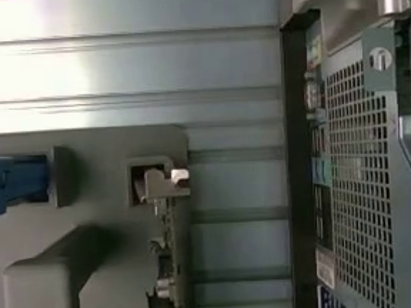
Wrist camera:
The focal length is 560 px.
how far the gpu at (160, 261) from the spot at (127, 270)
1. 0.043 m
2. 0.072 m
2
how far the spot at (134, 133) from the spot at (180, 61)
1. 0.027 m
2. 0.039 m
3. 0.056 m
3
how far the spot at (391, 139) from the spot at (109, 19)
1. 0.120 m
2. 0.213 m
2
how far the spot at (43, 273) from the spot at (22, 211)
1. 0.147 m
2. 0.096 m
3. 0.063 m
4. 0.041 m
1
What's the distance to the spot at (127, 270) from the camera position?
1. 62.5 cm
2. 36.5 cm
2
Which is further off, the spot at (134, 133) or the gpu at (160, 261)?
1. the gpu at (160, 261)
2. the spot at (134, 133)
2
